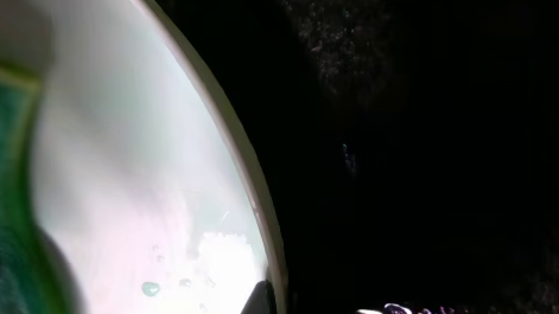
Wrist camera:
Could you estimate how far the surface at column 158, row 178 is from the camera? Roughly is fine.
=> 10 cm.
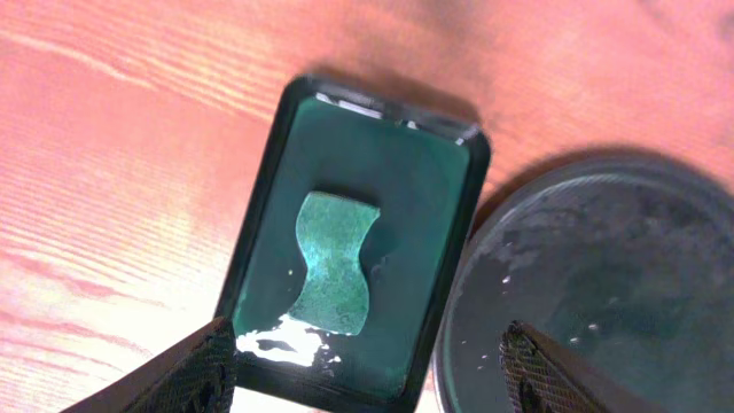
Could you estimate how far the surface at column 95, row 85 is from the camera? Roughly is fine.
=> 35 cm.
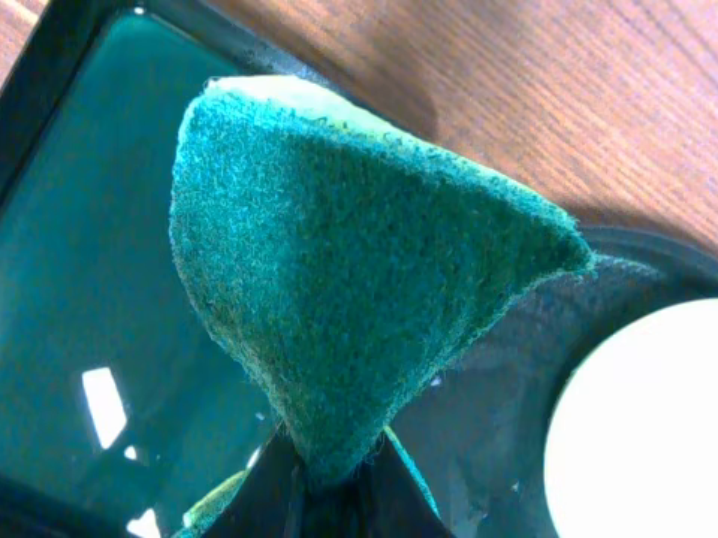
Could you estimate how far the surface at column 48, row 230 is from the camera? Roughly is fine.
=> 23 cm.
